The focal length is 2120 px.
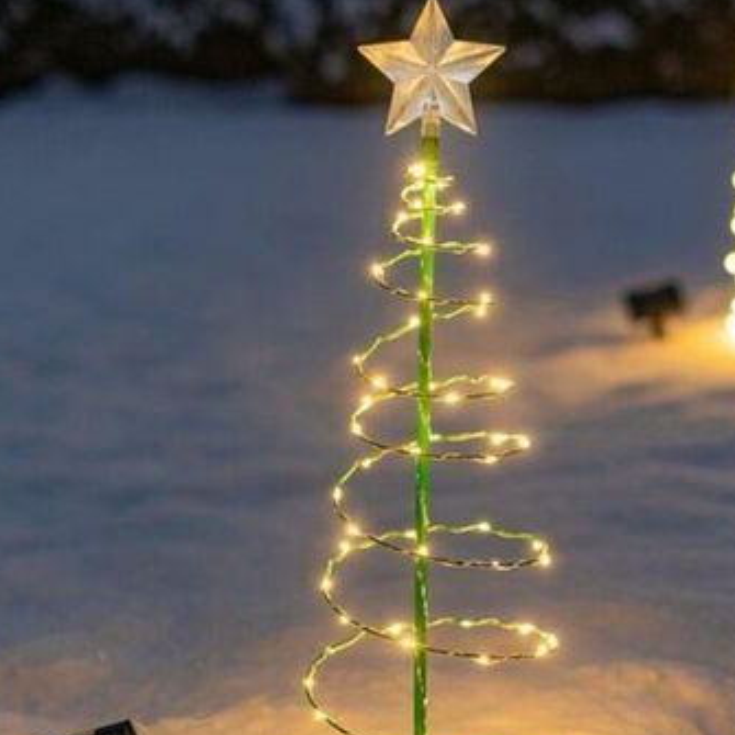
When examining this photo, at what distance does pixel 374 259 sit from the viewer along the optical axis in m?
8.84

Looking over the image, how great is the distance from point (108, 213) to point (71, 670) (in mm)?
5276

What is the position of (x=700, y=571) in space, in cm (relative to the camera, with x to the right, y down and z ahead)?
(82, 50, 520)

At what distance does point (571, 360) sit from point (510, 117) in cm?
471

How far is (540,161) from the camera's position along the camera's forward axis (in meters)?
10.8

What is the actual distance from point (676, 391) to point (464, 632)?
6.97ft

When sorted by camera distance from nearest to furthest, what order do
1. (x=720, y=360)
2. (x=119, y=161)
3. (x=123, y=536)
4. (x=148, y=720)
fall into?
(x=148, y=720)
(x=123, y=536)
(x=720, y=360)
(x=119, y=161)

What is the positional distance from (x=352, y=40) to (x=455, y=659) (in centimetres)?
761

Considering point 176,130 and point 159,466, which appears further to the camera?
point 176,130

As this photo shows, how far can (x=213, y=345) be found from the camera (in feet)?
25.4

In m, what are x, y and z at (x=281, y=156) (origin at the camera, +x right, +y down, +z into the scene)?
(-0.44, -1.09, 11.05)

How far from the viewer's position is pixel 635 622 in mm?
4887

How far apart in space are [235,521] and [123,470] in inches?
25.9

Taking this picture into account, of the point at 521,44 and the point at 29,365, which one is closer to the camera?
the point at 29,365

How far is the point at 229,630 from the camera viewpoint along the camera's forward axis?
196 inches

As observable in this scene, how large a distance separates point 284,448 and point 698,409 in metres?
1.31

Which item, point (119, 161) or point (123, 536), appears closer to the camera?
point (123, 536)

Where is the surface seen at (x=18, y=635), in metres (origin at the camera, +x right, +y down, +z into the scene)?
(-0.82, 0.63, 5.00)

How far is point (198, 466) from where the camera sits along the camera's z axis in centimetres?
630

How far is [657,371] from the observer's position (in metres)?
7.14

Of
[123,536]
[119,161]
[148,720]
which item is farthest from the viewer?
[119,161]

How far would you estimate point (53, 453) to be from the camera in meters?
6.51

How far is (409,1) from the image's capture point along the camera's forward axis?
39.0ft
